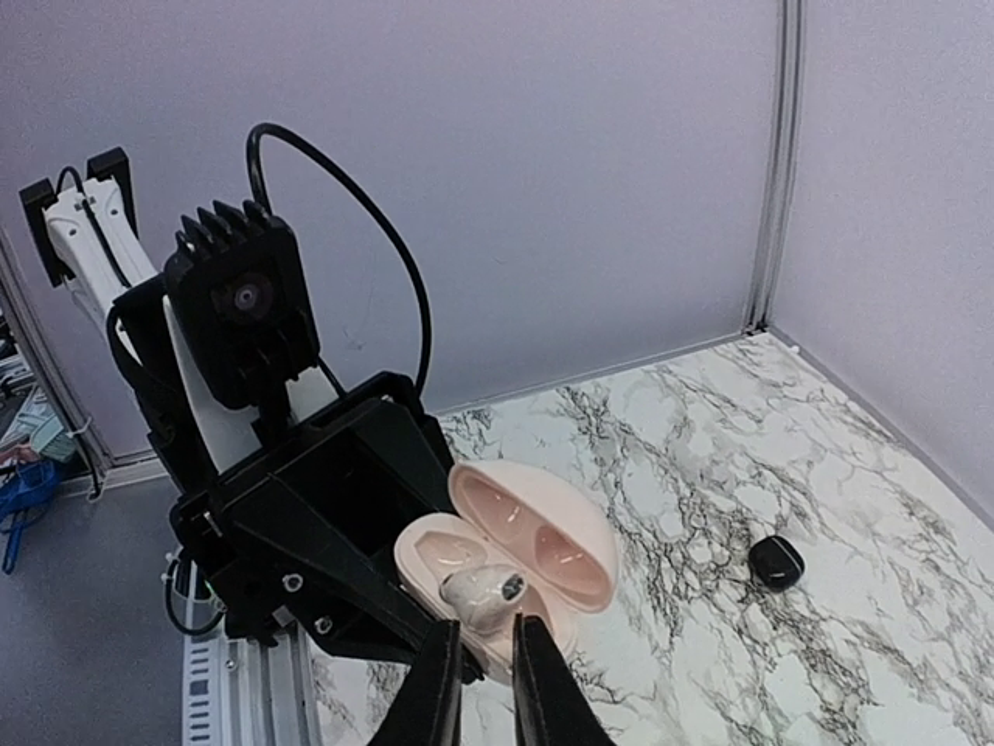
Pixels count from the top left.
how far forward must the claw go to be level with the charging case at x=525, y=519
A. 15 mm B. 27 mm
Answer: B
